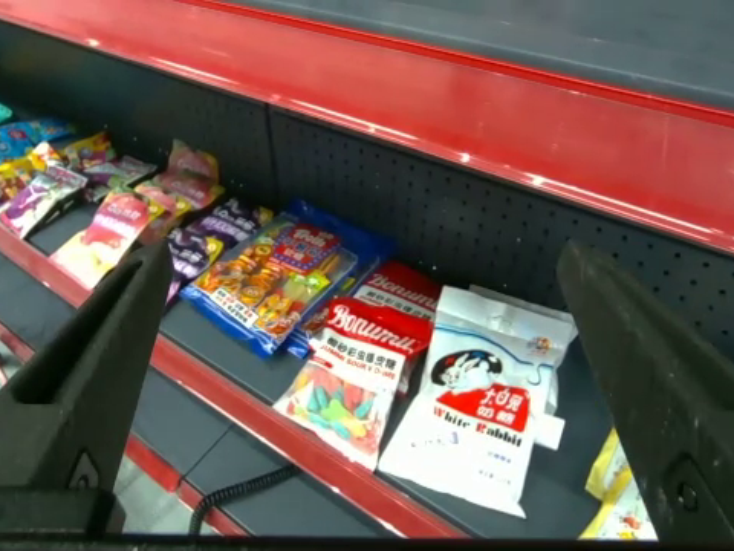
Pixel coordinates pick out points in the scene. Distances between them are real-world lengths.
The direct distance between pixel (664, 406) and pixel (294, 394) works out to 492 millimeters.
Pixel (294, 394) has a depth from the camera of 551 millimeters.
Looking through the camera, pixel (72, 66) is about 915 millimeters away.
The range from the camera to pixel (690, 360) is 92 millimeters.
